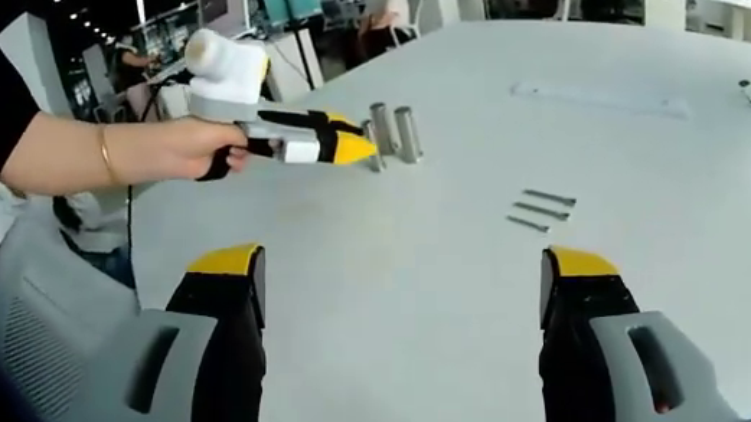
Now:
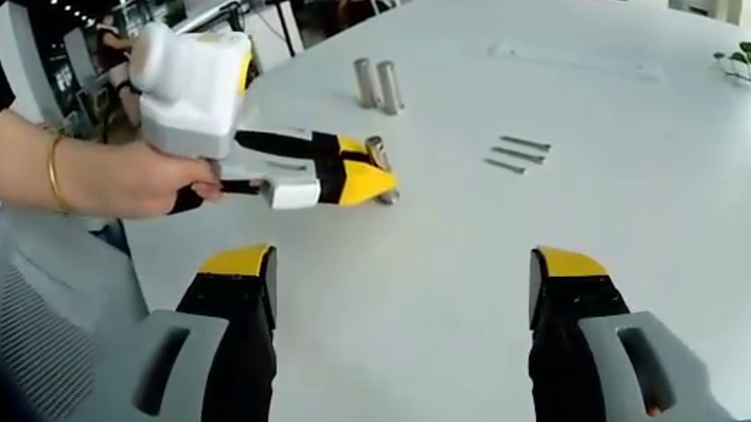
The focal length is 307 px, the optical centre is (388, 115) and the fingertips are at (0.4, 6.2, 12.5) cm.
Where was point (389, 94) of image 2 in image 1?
[407, 141]
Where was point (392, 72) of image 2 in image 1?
[410, 118]
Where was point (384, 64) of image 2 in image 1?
[401, 110]
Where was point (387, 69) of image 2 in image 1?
[404, 116]
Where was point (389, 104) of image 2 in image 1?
[407, 152]
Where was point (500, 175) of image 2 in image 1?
[523, 233]
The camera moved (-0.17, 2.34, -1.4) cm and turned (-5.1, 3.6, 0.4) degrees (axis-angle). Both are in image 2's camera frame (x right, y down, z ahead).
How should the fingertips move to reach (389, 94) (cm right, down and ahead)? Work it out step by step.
Same point in image 1: (407, 141)
Lens distortion: small
With the camera's turn undone = (407, 141) rotated by (5.1, -3.6, -0.4) degrees = (388, 114)
Parallax in y = 114 - 94 = 20 px
Pixels from centre = 114 - 115 = -1 px
Depth = (focal length * move down - pixels from centre * move ahead) / parallax = (307 * 2.34 - (-1) * (-1.4)) / 20 = (718.38 - 1.4) / 20 = 716.98 / 20 = 35.8 cm
Right of the camera = (x - centre x) * depth / focal length = (389 - 388) * 35.8 / 307 = 0.1 cm
Down from the camera = (y - centre y) * depth / focal length = (94 - 115) * 35.8 / 307 = -2.4 cm
From the fingertips = (right, down, depth) - fingertips = (0.1, -2.4, 35.8) - (0.4, 6.2, 12.5) = (-0.3, -8.6, 23.3) cm
Between the fingers? no
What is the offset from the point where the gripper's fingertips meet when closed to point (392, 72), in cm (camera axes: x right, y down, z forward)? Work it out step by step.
Same point in image 1: (410, 118)
Lens distortion: small
With the camera's turn undone = (410, 118) rotated by (5.1, -3.6, -0.4) degrees = (391, 91)
Parallax in y = 91 - 72 = 19 px
Pixels from centre = 91 - 115 = -24 px
Depth = (focal length * move down - pixels from centre * move ahead) / parallax = (307 * 2.34 - (-24) * (-1.4)) / 19 = (718.38 - 33.6) / 19 = 684.78 / 19 = 36.0 cm
Right of the camera = (x - centre x) * depth / focal length = (392 - 388) * 36.0 / 307 = 0.5 cm
Down from the camera = (y - centre y) * depth / focal length = (72 - 115) * 36.0 / 307 = -5.0 cm
From the fingertips = (right, down, depth) - fingertips = (0.5, -5.0, 36.0) - (0.4, 6.2, 12.5) = (0.1, -11.2, 23.5) cm
Between the fingers? no
